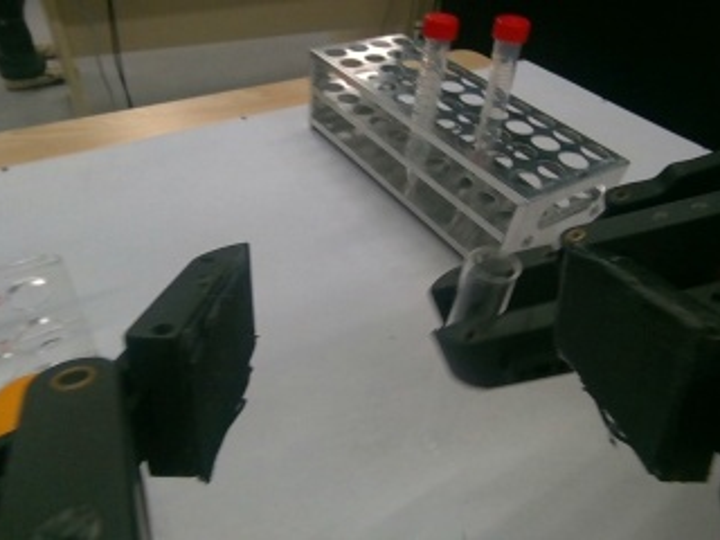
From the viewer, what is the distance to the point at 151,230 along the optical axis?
13.27 inches

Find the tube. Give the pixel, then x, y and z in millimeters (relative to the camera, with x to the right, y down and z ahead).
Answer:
[482, 289], at (38, 6, 154)

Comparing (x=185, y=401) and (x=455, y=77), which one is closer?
(x=185, y=401)

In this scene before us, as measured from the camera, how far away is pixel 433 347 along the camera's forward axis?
0.936 ft

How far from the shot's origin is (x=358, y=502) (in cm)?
21.8

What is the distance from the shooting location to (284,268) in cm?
32.1

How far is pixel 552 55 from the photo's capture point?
3.891 feet

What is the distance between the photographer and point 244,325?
0.311 ft

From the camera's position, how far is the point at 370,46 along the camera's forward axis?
16.78 inches

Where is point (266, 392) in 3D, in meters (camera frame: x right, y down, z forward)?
(-0.049, 0.064, 0.254)

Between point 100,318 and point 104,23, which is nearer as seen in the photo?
point 100,318

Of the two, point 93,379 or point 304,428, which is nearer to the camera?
point 93,379

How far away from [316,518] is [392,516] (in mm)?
34

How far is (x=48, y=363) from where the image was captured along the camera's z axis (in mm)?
178

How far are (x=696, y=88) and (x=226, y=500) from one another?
1090mm

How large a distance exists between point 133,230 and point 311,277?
13.0 centimetres

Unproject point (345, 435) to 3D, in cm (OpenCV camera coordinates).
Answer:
(-0.7, 8.2, 24.1)

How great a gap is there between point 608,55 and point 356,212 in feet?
3.205
